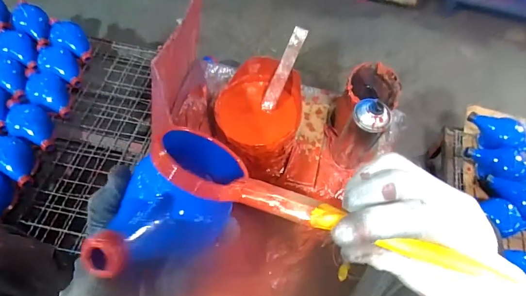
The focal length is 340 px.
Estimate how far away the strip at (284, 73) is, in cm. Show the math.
Opposite edges: (302, 28), (265, 110)
Real span ≈ 16.5 cm
Span in the image = √((302 − 265)² + (110 − 28)²) = 90 px
Distance = focal length × real span / span in the image = 340 × 16.5 / 90 = 62.3 cm
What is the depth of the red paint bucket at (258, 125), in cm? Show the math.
Opposite edges: (257, 56), (257, 177)
Real span ≈ 23.0 cm
Span in the image = 177 − 56 = 121 px
Distance = focal length × real span / span in the image = 340 × 23.0 / 121 = 64.6 cm
